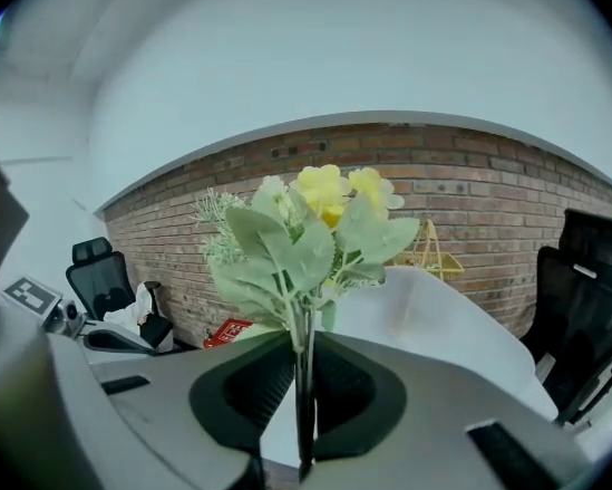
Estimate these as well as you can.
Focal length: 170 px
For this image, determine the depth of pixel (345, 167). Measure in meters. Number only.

0.576

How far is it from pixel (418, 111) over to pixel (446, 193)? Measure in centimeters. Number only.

31.4

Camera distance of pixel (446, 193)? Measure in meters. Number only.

0.504

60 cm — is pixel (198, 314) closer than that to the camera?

no

